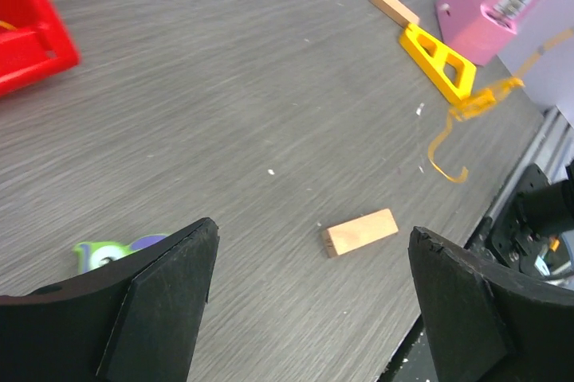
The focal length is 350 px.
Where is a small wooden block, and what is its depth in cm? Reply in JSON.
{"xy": [360, 231], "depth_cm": 30.9}
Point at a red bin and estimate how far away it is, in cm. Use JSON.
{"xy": [29, 52], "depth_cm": 20.7}
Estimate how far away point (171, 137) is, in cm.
26.9
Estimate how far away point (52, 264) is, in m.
0.206
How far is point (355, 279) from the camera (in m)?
0.304
